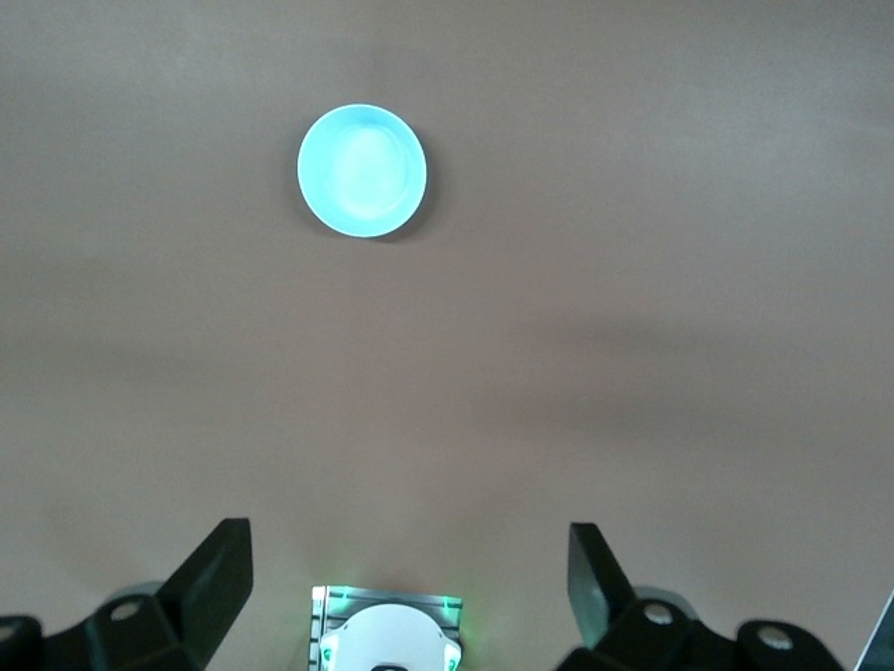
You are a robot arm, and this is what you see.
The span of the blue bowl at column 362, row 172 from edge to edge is 12.3 centimeters.
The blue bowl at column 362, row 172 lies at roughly 54.1 centimeters from the camera.
